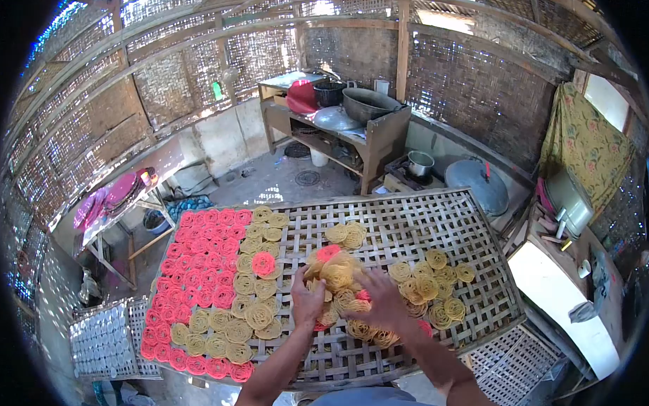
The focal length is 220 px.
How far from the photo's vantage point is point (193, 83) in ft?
4.766

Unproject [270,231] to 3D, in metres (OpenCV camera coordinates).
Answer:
(-0.169, 0.088, 0.661)

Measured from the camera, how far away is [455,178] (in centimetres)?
98.1

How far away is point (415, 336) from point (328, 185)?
1.812m

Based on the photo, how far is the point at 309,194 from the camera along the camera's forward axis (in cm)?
200.4

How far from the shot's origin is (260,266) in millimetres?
567

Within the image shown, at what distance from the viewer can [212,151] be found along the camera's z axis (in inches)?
79.43

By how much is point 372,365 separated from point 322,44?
2.356 meters

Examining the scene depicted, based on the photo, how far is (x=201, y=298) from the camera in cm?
49.0

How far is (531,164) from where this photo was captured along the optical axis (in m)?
0.889

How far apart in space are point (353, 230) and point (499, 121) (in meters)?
1.284

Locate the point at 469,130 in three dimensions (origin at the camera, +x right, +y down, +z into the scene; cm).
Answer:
(107.1, -53.1, 126.4)

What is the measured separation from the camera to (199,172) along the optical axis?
192.9 centimetres

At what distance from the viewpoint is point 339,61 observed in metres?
1.742

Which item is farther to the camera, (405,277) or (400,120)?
(400,120)

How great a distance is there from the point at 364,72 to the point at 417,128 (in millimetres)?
697

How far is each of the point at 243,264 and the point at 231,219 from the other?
19.0 centimetres

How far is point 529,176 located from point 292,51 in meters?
2.439

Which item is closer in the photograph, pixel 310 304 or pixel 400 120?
pixel 310 304

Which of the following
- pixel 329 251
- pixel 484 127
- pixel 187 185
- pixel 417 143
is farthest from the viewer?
pixel 187 185

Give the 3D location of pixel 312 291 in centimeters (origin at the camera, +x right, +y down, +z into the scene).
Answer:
(-2.6, 19.4, 44.7)

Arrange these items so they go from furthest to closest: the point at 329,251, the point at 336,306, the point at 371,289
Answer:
the point at 329,251
the point at 336,306
the point at 371,289
